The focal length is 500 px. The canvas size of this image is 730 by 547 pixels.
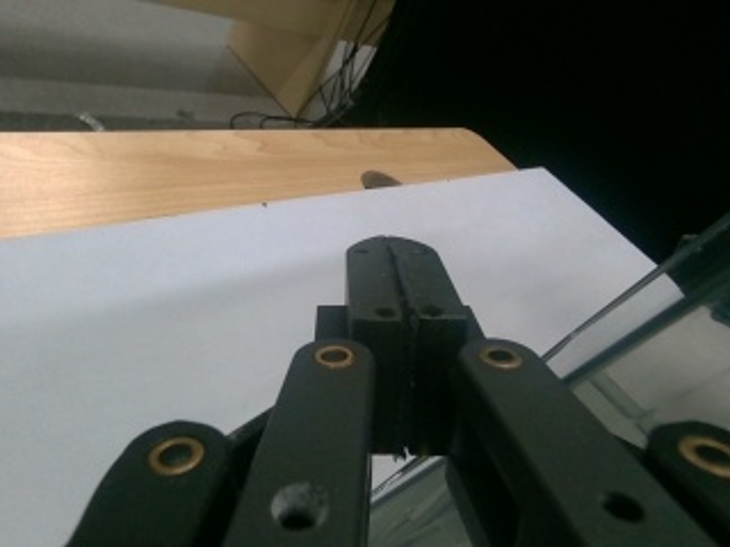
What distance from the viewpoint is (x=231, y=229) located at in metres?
0.266

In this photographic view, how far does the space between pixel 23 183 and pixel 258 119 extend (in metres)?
1.662

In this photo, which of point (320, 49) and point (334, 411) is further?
point (320, 49)

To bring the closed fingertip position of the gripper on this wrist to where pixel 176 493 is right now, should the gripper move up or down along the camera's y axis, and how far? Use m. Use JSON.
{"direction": "down", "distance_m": 0.021}

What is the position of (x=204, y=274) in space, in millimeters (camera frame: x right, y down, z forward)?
(-78, 1, 235)

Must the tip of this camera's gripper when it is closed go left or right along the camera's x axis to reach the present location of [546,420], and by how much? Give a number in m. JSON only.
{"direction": "right", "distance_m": 0.019}

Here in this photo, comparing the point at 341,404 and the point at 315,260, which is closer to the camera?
the point at 341,404

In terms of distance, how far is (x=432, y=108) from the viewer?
1.354m

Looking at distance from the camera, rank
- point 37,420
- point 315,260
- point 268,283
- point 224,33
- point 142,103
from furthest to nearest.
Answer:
point 224,33 → point 142,103 → point 315,260 → point 268,283 → point 37,420

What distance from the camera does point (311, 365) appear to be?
0.235 ft

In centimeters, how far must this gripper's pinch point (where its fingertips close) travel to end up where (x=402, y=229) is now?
24.1

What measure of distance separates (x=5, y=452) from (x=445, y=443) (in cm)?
14.3

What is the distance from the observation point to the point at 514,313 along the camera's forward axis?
34.0cm

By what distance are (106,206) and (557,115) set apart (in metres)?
1.061

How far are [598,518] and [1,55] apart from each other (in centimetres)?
185.4

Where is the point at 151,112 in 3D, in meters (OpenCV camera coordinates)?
(-0.681, -0.513, 1.535)

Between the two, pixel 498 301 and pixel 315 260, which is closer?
pixel 315 260

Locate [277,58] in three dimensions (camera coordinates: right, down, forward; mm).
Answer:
(-346, -844, 1915)

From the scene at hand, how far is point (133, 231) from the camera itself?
9.17 inches

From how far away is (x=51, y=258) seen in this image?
0.660ft

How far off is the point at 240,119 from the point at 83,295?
5.538ft

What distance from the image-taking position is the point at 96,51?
1624 millimetres

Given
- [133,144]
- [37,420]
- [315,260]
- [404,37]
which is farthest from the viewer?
[404,37]

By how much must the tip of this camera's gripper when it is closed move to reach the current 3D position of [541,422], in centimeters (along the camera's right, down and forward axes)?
(1.8, 1.6, -5.1)

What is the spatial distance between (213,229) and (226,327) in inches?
2.55

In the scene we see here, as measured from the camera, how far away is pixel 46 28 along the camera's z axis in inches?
62.22

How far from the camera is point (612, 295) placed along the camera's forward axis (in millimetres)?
426
